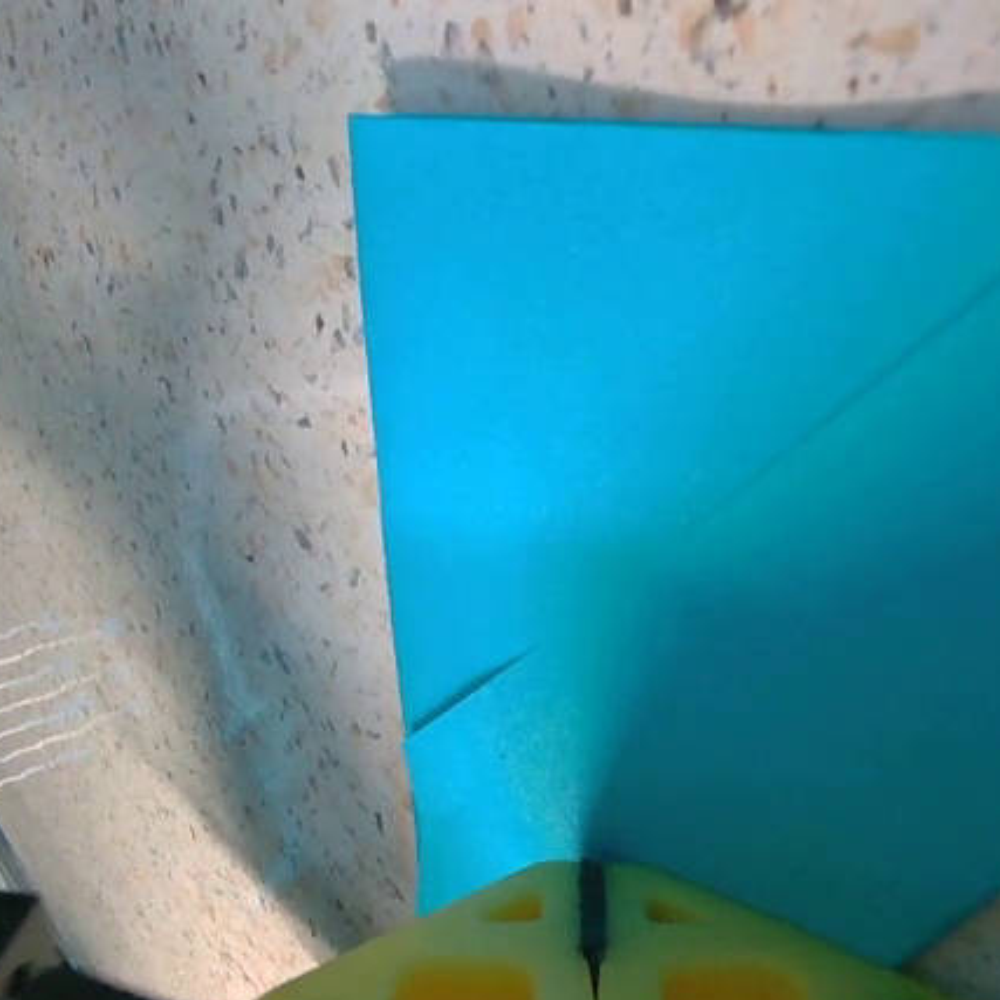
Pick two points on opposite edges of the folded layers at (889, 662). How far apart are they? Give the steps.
True span: about 5.6 cm
Endpoints: (843, 132), (914, 948)
Span in pixels = sqrt((914 - 843)^2 + (948 - 132)^2) = 819 px
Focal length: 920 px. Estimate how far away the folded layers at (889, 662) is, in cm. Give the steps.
Distance = focal length * true span / span in pixels = 920 * 5.6 / 819 = 6.3 cm
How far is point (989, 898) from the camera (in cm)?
6.1
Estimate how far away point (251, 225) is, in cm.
10.8
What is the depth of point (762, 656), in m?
0.069
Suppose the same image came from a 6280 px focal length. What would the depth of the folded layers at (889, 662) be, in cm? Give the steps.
Distance = focal length * true span / span in pixels = 6280 * 5.6 / 819 = 42.9 cm
